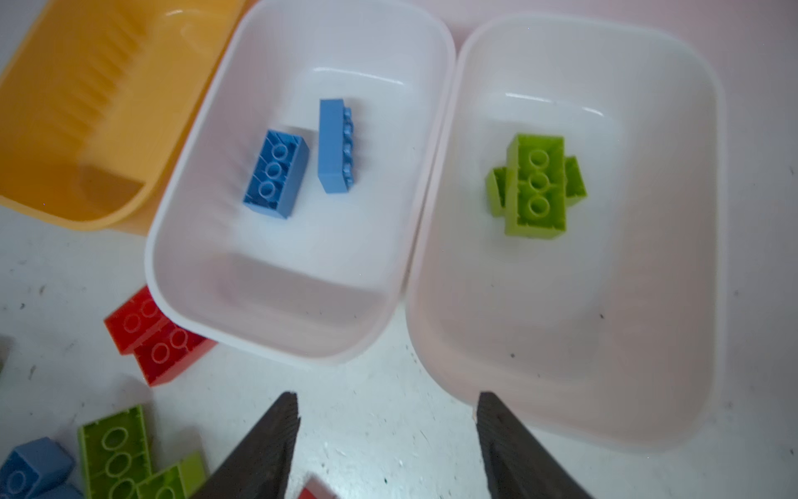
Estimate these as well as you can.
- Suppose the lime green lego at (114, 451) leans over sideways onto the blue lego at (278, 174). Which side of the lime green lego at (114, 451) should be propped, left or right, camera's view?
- Right
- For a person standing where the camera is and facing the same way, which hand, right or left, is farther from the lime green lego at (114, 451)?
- Right
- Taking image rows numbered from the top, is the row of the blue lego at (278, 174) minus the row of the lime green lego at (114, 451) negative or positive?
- Negative
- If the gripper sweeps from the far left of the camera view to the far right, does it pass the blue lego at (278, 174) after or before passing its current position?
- Before
